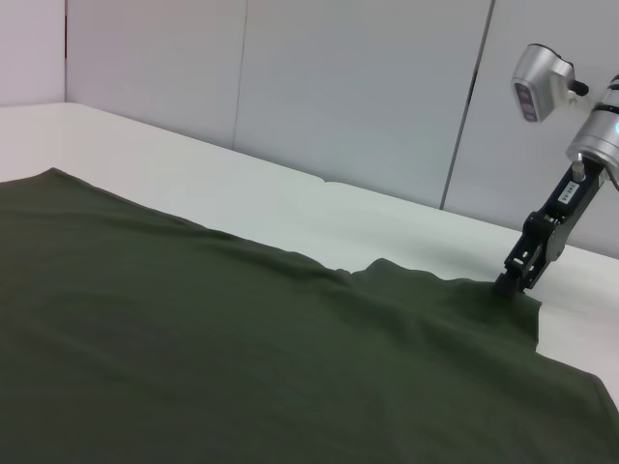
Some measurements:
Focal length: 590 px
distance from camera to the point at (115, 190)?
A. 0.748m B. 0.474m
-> A. 0.748m
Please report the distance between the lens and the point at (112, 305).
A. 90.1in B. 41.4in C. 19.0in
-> C. 19.0in
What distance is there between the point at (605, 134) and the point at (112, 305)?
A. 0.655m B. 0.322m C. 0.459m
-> C. 0.459m
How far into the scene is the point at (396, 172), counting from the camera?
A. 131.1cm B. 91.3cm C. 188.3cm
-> B. 91.3cm
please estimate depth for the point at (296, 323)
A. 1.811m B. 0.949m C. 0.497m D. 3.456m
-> C. 0.497m
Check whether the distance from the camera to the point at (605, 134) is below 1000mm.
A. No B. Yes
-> B. Yes
